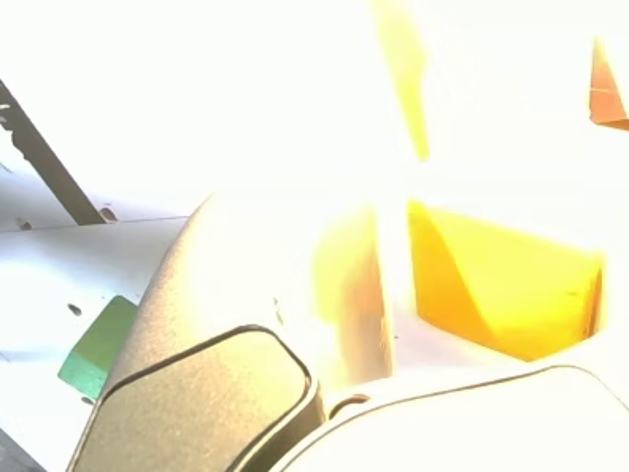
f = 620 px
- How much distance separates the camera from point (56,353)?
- Approximately 438 mm.
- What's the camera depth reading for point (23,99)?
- The depth is 277 mm.
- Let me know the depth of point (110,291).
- 358 mm.
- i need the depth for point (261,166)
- 249 mm from the camera.
